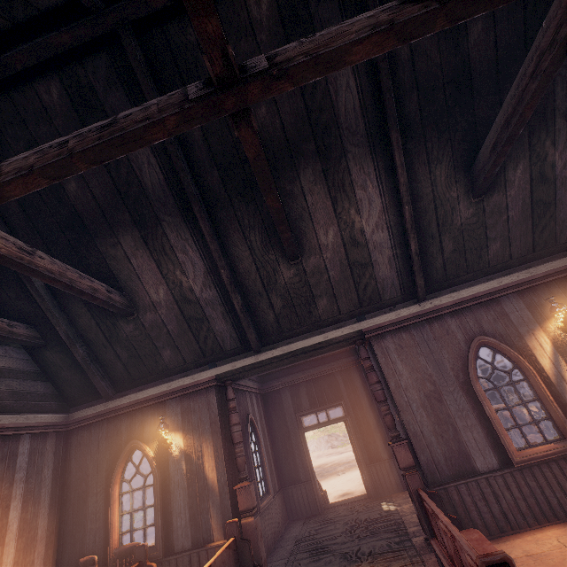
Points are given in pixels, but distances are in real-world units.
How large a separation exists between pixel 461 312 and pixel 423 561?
179 inches

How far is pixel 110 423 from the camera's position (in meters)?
6.97

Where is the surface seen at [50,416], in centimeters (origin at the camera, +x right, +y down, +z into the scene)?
(-556, 319, 677)

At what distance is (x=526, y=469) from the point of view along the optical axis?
4965mm

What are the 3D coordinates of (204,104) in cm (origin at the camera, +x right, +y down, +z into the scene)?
(-81, -184, 290)

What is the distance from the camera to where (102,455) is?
669 centimetres

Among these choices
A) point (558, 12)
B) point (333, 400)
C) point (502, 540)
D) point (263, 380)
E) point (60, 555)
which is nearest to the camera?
point (558, 12)

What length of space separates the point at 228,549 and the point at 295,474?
17.5 ft

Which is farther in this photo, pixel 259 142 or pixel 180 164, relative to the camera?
pixel 180 164

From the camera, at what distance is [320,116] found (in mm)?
5336

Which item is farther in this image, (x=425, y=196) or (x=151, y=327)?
(x=151, y=327)

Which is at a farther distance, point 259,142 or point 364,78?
point 364,78

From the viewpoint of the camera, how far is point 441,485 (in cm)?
514

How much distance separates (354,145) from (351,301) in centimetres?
331

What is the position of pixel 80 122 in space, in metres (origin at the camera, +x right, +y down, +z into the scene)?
(-3.77, -2.98, 5.25)

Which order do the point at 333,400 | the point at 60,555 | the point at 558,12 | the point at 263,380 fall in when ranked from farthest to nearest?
1. the point at 263,380
2. the point at 333,400
3. the point at 60,555
4. the point at 558,12

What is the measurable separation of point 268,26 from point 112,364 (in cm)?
786

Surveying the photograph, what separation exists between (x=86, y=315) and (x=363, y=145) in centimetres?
711

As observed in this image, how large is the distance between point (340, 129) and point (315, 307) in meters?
3.74

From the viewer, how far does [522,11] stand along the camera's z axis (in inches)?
192

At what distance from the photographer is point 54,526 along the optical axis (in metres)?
6.18

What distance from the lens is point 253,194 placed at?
5.77m

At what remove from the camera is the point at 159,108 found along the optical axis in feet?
9.87
